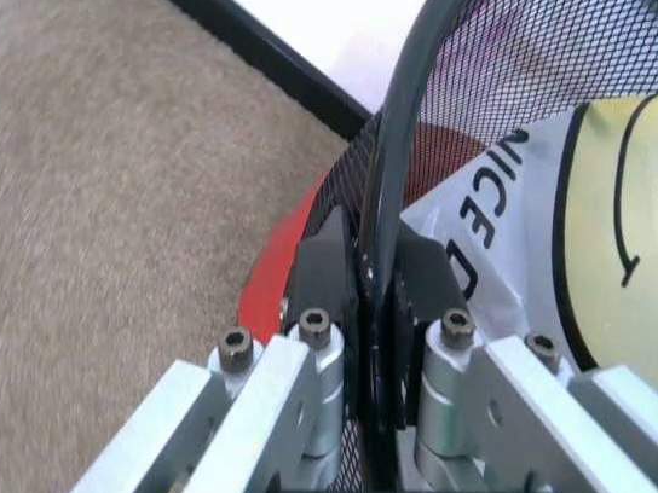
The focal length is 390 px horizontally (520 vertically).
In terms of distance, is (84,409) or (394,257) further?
(84,409)

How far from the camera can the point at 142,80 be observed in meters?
0.396

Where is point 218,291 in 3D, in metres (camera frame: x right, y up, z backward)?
(-0.109, -0.033, -0.386)

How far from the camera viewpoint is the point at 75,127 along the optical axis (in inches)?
14.23

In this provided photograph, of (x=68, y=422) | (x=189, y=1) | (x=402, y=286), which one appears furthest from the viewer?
(x=189, y=1)

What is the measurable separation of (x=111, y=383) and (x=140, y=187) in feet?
0.449

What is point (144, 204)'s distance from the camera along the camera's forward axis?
0.374m

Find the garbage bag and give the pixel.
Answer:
(621, 204)

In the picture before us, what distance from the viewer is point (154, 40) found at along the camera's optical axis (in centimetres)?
40.7

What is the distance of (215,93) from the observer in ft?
1.387

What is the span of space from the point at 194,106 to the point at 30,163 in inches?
5.93

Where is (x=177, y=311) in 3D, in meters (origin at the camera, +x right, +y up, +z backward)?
(-0.142, -0.045, -0.368)

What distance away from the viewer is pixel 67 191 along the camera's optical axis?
0.349 meters

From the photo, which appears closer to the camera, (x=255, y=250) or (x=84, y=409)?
(x=84, y=409)

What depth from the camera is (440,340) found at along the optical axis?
0.290ft

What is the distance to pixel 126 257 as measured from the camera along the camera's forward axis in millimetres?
359

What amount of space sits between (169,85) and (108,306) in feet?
0.589

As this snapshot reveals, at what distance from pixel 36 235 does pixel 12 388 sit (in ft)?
0.311
